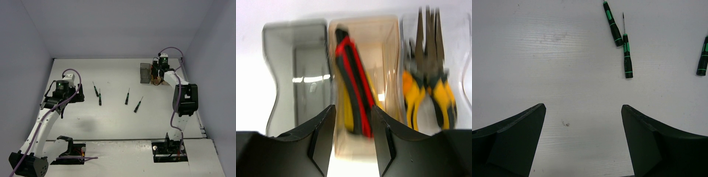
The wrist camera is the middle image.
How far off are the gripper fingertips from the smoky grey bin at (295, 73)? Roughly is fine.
Distance from the fingertips to the smoky grey bin at (295, 73): 138mm.
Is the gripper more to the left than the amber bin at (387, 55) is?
Yes.
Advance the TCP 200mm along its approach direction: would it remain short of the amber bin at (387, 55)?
No.
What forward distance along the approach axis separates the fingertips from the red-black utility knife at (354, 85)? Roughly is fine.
Along where the gripper points, the separation between its tips and the red-black utility knife at (354, 85) is 40mm.
